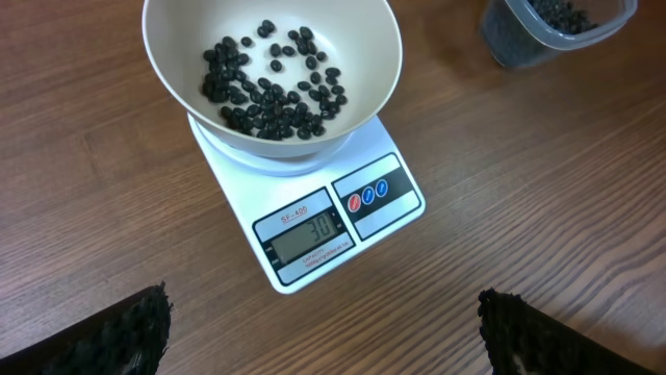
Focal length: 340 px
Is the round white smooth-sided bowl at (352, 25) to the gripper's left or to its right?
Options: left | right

right

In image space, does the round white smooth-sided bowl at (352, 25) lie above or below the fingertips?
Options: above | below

above

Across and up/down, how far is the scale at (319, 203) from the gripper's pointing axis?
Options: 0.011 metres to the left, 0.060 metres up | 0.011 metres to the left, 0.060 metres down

0.011 metres to the left, 0.060 metres down

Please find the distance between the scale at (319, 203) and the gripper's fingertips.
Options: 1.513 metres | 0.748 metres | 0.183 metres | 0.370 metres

0.183 metres

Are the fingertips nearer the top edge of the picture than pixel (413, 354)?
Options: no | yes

yes

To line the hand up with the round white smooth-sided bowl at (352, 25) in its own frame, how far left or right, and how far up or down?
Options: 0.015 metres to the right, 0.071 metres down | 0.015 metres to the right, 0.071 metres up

0.015 metres to the right, 0.071 metres up

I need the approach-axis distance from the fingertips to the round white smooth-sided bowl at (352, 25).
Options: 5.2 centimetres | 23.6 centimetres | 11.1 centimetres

23.6 centimetres

